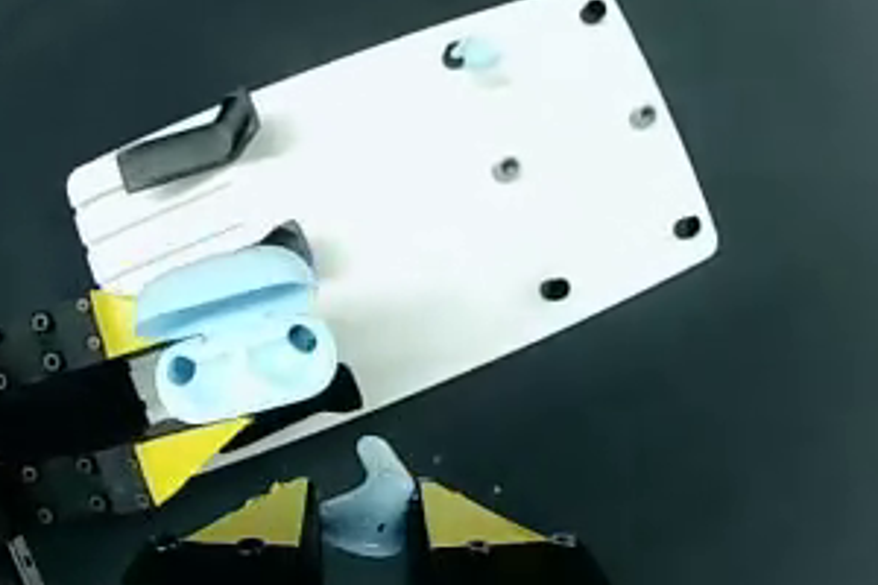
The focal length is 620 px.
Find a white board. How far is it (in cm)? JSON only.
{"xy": [443, 188], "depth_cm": 28.4}
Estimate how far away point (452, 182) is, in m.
0.284
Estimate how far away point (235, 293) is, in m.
0.152
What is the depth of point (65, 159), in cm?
28.9
